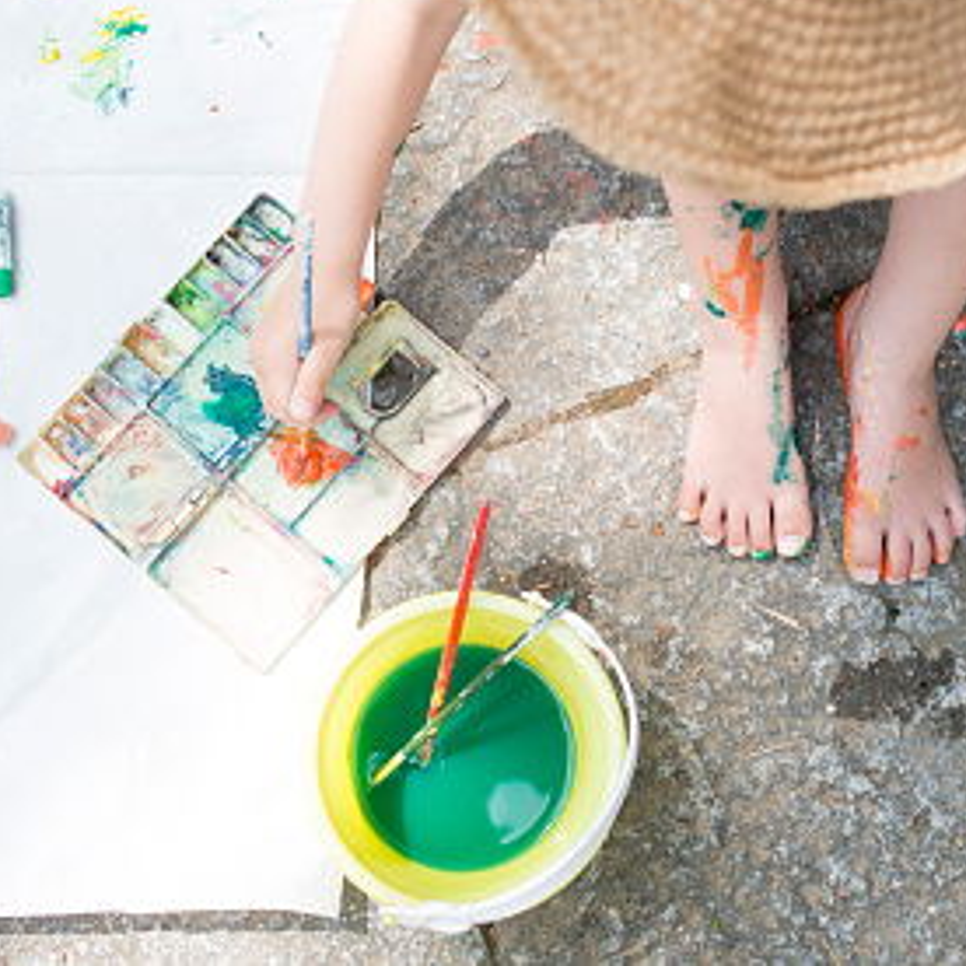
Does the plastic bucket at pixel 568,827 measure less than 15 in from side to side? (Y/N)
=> Y
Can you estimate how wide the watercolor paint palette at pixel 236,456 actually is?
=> 8.3 in
